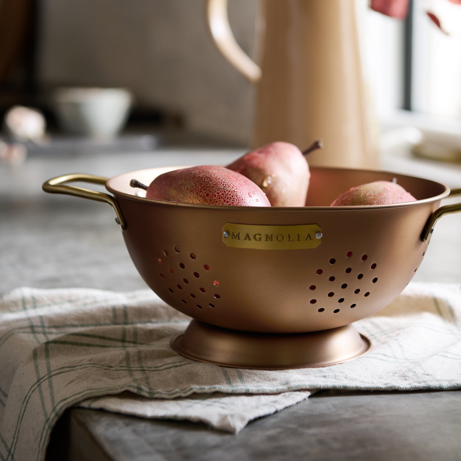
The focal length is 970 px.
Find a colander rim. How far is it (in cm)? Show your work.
Pixel: (282, 209)
Endpoints: (107, 188), (446, 195)
Span in pixels = sqrt((446 - 107)^2 + (195 - 188)^2) = 339 px
Actual span ≈ 22.5 cm
Depth = focal length * actual span / span in pixels = 970 * 22.5 / 339 = 64.4 cm
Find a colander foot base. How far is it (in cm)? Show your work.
Pixel: (269, 347)
Endpoints: (171, 344), (370, 347)
Span in pixels = sqrt((370 - 171)^2 + (347 - 344)^2) = 199 px
Actual span ≈ 14.6 cm
Depth = focal length * actual span / span in pixels = 970 * 14.6 / 199 = 71.2 cm
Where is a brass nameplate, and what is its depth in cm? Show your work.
Pixel: (271, 236)
Endpoints: (222, 235), (320, 237)
Span in pixels = sqrt((320 - 222)^2 + (237 - 235)^2) = 98 px
Actual span ≈ 6.5 cm
Depth = focal length * actual span / span in pixels = 970 * 6.5 / 98 = 64.3 cm
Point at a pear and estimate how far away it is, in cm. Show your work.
Pixel: (204, 187)
Endpoints: (130, 183), (264, 194)
Span in pixels = sqrt((264 - 130)^2 + (194 - 183)^2) = 134 px
Actual span ≈ 9.4 cm
Depth = focal length * actual span / span in pixels = 970 * 9.4 / 134 = 68.0 cm
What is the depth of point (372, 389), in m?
0.682
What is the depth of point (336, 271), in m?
0.655
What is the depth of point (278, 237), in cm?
63.8
